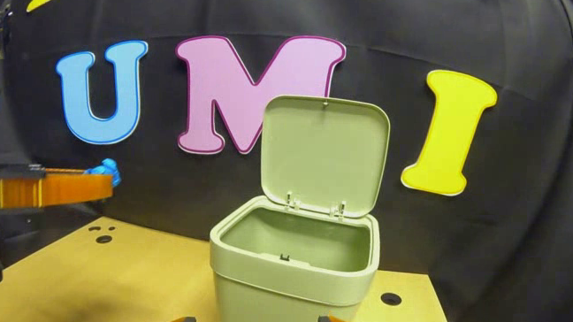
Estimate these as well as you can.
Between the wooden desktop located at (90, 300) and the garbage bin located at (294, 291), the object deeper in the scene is the wooden desktop.
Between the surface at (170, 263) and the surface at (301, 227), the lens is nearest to the surface at (301, 227).
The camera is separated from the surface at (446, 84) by 48.1 cm.
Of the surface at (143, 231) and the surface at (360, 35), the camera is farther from the surface at (143, 231).
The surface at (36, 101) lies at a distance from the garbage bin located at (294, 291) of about 94.7 cm.
